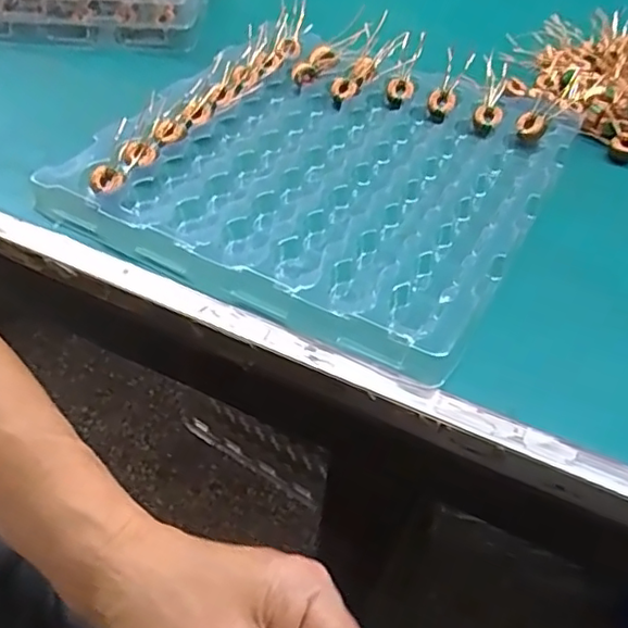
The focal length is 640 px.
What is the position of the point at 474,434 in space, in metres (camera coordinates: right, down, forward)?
(0.078, 0.059, 0.315)

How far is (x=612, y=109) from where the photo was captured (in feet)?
1.617

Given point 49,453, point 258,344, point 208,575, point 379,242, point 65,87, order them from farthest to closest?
point 65,87 > point 379,242 > point 258,344 > point 49,453 > point 208,575

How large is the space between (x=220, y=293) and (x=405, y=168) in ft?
0.537

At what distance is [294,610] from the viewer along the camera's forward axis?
0.811 ft

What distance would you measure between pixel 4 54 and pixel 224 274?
339mm

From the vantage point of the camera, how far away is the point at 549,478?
1.010ft

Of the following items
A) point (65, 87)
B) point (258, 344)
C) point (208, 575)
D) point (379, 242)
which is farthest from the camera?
point (65, 87)

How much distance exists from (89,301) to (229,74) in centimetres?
21.7

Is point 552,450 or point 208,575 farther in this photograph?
point 552,450

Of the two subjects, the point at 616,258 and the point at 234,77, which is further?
the point at 234,77

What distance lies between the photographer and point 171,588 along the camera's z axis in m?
0.245

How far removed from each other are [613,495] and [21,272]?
362 millimetres

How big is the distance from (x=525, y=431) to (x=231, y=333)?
161 mm

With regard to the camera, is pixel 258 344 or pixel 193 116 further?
pixel 193 116

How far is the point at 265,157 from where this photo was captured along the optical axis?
0.463 meters

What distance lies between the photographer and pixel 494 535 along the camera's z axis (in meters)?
0.953

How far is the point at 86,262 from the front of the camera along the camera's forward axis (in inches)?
15.22

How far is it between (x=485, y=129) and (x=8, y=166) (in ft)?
1.146

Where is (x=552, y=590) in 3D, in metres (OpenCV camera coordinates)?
(0.334, 0.388, 0.901)

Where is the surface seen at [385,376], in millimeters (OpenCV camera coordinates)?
(37, 33, 336)

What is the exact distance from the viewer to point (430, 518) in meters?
1.013

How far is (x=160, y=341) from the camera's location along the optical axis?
382 millimetres
